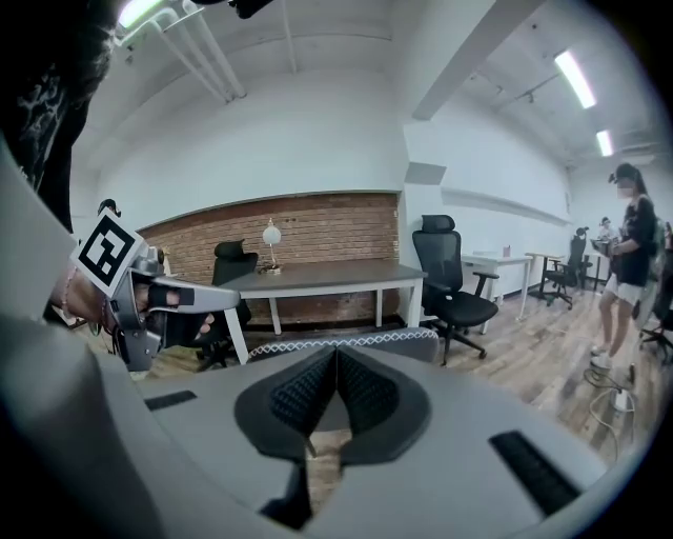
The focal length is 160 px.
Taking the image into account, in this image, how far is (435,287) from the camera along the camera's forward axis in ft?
2.98

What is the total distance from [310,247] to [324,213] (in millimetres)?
365

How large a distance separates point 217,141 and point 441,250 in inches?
98.40

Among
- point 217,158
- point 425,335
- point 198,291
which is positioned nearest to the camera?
point 198,291

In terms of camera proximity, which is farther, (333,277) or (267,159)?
(267,159)

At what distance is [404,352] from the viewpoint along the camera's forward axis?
0.681 ft

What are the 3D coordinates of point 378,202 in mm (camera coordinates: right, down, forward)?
(417, -647, 1485)

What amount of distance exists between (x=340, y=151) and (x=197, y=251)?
188.9 centimetres

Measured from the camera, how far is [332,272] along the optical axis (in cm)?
101.8

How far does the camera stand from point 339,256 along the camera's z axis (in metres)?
1.56

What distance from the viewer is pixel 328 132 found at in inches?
48.61

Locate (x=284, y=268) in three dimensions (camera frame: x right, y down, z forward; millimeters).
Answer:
(-428, 13, 1266)

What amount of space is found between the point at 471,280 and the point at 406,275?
4.461 ft

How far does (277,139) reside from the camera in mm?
1224

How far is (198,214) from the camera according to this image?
55.73 inches

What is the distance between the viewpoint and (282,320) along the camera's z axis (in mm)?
1635

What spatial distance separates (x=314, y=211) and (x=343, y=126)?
892mm

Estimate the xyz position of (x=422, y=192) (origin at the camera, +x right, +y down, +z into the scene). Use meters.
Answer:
(0.812, -0.711, 1.302)

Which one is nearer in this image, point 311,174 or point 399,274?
point 399,274

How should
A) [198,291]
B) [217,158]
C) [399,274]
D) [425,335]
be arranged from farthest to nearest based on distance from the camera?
[217,158], [399,274], [425,335], [198,291]

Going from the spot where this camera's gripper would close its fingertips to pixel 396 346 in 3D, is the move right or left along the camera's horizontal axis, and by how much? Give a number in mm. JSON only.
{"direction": "right", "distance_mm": 93}

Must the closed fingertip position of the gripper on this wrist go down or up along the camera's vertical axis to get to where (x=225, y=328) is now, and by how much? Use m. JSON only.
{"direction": "down", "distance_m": 0.352}

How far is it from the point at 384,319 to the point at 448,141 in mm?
2194

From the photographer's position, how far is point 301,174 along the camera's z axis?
129.9 centimetres

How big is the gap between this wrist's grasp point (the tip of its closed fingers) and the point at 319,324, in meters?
1.66

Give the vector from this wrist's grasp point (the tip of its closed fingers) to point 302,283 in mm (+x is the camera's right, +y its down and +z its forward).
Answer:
(-164, 29, 676)
